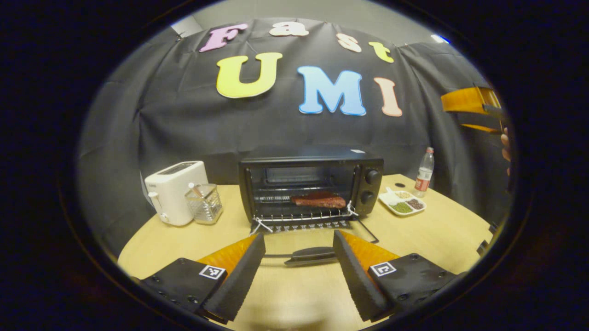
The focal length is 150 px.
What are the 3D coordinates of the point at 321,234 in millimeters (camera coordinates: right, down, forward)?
(70, 190, 338)

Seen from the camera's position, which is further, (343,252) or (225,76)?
(225,76)

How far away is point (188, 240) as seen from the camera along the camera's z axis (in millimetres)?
275

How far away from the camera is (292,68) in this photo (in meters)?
0.582

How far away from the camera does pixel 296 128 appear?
67.7 centimetres

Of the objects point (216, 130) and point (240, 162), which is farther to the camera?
point (216, 130)

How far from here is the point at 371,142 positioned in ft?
2.415

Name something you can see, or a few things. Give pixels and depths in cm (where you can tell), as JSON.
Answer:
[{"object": "white toaster", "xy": [175, 191], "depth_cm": 30.2}, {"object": "bottle", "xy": [424, 170]}, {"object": "black electric oven", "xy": [310, 184], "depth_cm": 54.3}, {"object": "clear ribbed glass container", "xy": [205, 203]}, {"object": "white divided dish", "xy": [401, 202], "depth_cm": 41.2}, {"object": "pale wooden worktop", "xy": [441, 230]}]

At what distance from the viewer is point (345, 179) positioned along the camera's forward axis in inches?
16.22

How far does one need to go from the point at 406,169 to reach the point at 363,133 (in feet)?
1.515

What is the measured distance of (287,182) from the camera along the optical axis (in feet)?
1.799

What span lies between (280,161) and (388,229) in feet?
1.161

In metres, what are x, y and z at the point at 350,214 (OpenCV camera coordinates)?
(0.153, 0.139, 0.368)

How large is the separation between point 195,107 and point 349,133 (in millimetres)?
807

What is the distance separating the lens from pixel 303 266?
234mm

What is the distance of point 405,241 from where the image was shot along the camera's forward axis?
247mm

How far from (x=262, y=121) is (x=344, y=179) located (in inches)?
18.69

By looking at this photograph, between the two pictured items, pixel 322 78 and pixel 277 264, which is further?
pixel 322 78
